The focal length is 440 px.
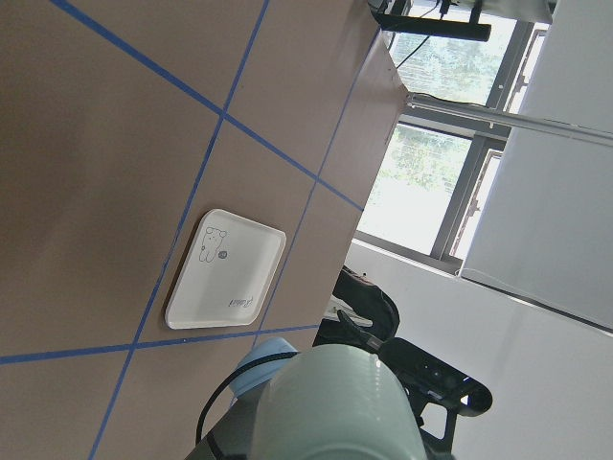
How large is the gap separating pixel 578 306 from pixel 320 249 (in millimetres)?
1628

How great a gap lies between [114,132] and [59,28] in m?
0.131

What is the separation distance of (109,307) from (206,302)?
220 millimetres

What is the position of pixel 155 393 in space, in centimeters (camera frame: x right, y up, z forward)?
(-27.1, -29.1, 80.0)

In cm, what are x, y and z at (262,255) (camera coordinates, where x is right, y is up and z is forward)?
(-9.4, -5.1, 96.0)

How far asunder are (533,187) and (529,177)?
0.185 ft

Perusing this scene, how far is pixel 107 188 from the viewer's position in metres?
0.570

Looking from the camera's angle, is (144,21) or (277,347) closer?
(277,347)

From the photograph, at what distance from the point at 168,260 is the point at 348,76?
603 millimetres

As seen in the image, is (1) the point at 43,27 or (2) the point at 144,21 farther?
(2) the point at 144,21

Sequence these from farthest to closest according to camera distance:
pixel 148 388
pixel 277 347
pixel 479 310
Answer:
1. pixel 479 310
2. pixel 148 388
3. pixel 277 347

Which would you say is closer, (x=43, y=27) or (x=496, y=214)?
(x=43, y=27)

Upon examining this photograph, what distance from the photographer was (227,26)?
65.5cm

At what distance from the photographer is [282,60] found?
79.4cm

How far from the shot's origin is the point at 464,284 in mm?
2319

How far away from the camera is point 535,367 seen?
214.3 cm

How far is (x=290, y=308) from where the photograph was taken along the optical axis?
3.880 feet

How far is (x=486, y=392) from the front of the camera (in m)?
0.324

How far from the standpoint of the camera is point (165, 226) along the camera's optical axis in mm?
682

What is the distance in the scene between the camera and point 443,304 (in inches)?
92.36

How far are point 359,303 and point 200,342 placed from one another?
1.360m

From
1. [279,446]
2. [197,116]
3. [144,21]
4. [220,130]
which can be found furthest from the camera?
[220,130]

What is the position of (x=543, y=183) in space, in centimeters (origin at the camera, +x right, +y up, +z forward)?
(122.4, 25.0, 229.4)
